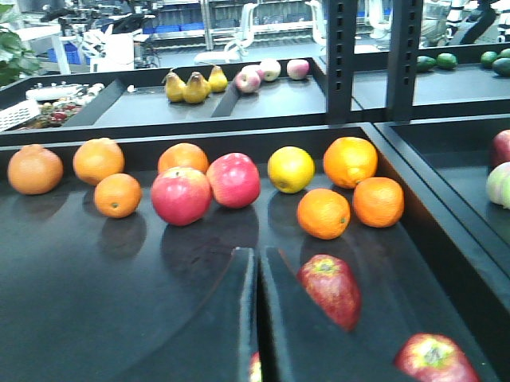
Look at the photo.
Input: In the photo, is the apple further right or further left than the lemon?
Output: right
Input: To drag the apple across to the lemon, does it go up or down in the image?
Output: up
Input: The lemon stays put while the apple is moved to it. Is that move closer to the camera or farther from the camera?
Output: farther
Input: Compared with 140 mm, is the lemon narrower? Yes or no?
Output: yes
